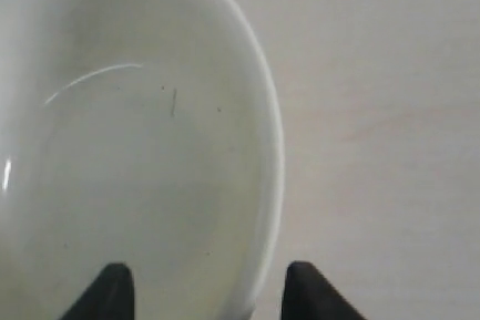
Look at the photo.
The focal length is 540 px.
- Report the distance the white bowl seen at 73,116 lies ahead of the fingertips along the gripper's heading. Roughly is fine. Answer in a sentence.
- Moving straight along its axis, the tool tip reaches the level of the white bowl seen at 73,116 after 7 centimetres.
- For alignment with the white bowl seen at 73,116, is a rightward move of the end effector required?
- No
